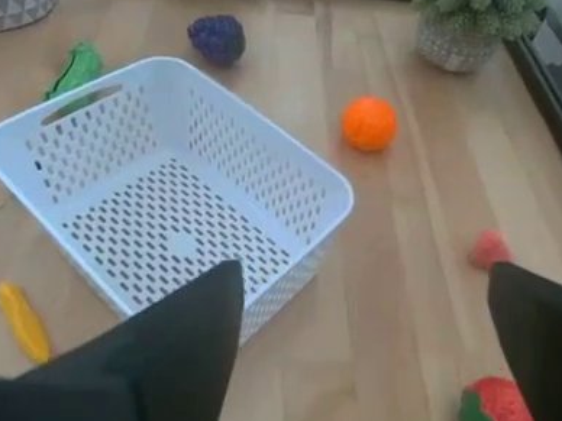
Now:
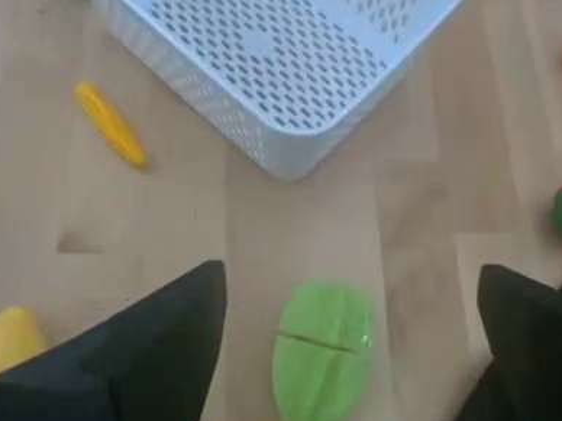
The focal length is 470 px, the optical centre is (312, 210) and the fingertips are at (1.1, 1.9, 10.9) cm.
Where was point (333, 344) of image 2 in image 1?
out of view
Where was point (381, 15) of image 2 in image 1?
[294, 221]
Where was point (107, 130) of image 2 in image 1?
[17, 329]
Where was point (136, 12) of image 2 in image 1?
[48, 226]
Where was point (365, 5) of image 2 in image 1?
[280, 211]
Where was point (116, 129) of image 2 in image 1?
[25, 328]
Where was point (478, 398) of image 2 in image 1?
out of view
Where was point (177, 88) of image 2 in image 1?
[93, 289]
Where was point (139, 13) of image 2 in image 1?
[49, 228]
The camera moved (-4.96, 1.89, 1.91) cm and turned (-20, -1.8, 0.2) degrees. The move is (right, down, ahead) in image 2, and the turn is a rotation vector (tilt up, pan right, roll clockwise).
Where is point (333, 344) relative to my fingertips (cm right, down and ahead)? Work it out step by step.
Same point in image 1: out of view, so can't triangulate
Depth: about 23.4 cm
Right of the camera = (x - centre x) * depth / focal length = (333 - 312) * 23.4 / 470 = 1.0 cm
Down from the camera = (y - centre y) * depth / focal length = (344 - 210) * 23.4 / 470 = 6.7 cm
Offset = (right, down, depth) - fingertips = (1.0, 6.7, 23.4) - (1.1, 1.9, 10.9) = (-0.1, 4.8, 12.5) cm
Between the fingers? no
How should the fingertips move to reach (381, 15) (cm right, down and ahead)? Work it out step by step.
Same point in image 1: (294, 221)
Lens distortion: small
Without the rotation = (294, 221) rotated by (20, 1.8, -0.2) degrees = (308, 51)
Parallax in x = 308 - 381 = -73 px
Pixels from centre = 308 - 312 = -4 px
Depth = (focal length * move right - pixels from centre * move ahead) / parallax = (470 * (-4.96) - (-4) * 1.91) / (-73) = (-2331.2 - (-7.64)) / (-73) = -2323.56 / (-73) = 31.8 cm
Right of the camera = (x - centre x) * depth / focal length = (381 - 312) * 31.8 / 470 = 4.7 cm
Down from the camera = (y - centre y) * depth / focal length = (15 - 210) * 31.8 / 470 = -13.2 cm
Offset = (right, down, depth) - fingertips = (4.7, -13.2, 31.8) - (1.1, 1.9, 10.9) = (3.6, -15.1, 20.9) cm
Between the fingers? no
